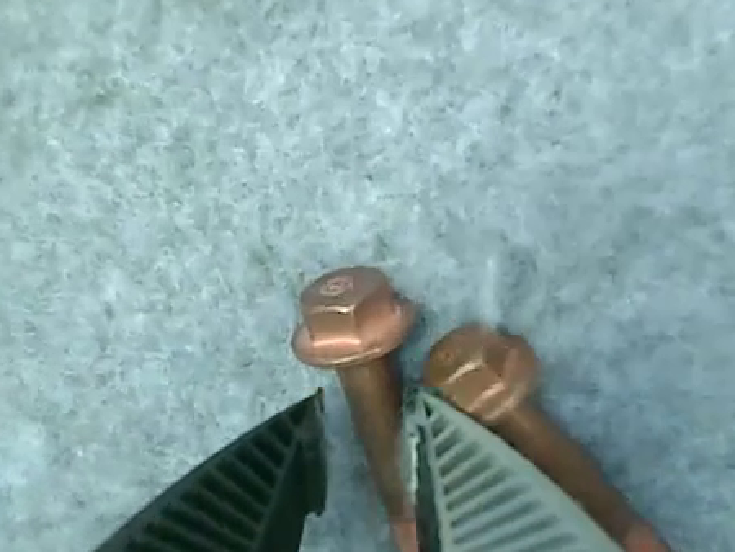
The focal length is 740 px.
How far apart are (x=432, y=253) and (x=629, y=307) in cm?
3.4

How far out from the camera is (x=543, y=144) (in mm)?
116

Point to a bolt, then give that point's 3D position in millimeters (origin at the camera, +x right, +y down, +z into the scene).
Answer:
[355,325], at (-2, 8, 111)

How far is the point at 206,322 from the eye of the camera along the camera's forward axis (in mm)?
129

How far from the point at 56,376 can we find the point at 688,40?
0.119 meters

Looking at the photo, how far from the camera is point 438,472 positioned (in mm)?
104

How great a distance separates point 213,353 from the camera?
0.131 metres

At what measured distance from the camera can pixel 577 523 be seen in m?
0.089

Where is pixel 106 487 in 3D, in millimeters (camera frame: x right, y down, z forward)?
(-51, 41, 142)

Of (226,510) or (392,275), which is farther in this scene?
(392,275)

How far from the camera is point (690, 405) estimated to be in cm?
13.0

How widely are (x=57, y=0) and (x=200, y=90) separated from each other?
0.025 metres

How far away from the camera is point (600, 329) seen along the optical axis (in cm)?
12.6

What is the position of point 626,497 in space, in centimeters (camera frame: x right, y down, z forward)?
(4.8, 4.1, 13.7)

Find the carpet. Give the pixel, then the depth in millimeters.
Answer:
(75, 113), 118 millimeters

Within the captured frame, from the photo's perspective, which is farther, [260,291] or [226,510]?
[260,291]

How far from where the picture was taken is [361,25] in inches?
4.41

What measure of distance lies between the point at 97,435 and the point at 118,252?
0.037m
